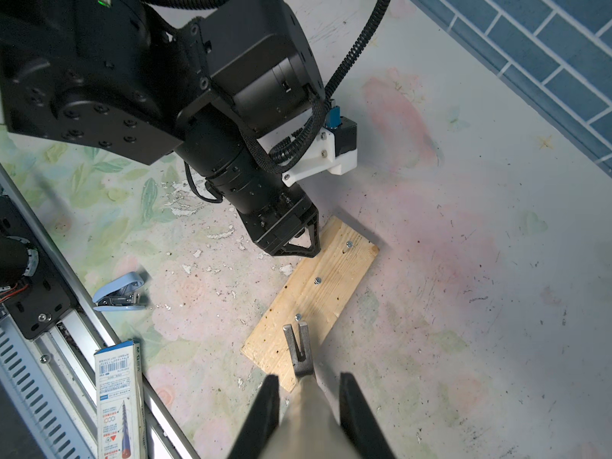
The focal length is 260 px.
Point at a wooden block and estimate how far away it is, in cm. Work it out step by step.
Pixel: (339, 265)
Opposite edges: (265, 371), (358, 233)
Size in pixels = √((358 − 265)² + (371 − 233)²) = 166 px
True size ≈ 20.1 cm
Distance from the camera = focal length × true size / size in pixels = 260 × 20.1 / 166 = 31.5 cm
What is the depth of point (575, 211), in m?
0.40
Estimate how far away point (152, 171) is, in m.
0.40
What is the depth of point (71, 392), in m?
0.34
